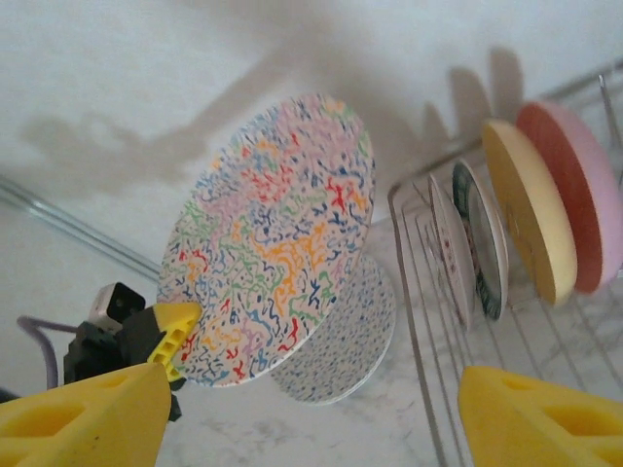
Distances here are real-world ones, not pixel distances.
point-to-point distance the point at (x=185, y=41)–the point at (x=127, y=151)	24.2 centimeters
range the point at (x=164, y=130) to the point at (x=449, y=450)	56.1 centimeters
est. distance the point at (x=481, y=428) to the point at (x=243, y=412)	63.8 centimeters
